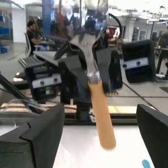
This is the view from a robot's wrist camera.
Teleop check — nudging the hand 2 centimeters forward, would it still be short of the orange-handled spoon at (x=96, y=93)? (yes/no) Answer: Yes
